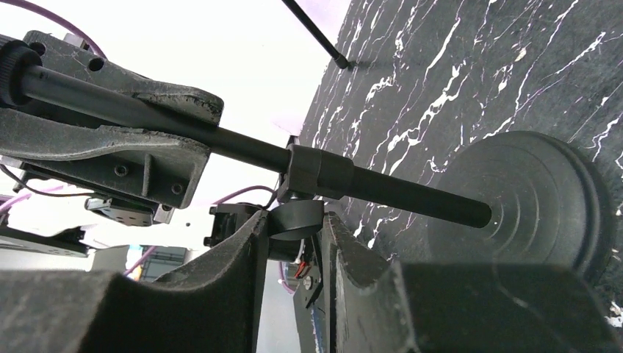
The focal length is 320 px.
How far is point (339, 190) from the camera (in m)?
0.148
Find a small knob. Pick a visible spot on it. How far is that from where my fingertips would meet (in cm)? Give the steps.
Where the fingertips would meet: pixel (295, 217), depth ≈ 14.9 cm
Small knob: pixel (295, 220), depth ≈ 13.5 cm
Ahead = object depth - fingertip depth = 13.5 - 14.9 = -1.4 cm
Right of the fingertips ≈ 0.1 cm
Down from the fingertips ≈ -0.1 cm
Total distance = √(ahead² + right² + down²) = √((-1.4)² + 0.1² + (-0.1)²) = 1.4 cm
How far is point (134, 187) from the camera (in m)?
0.172
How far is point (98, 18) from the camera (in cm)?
54.1
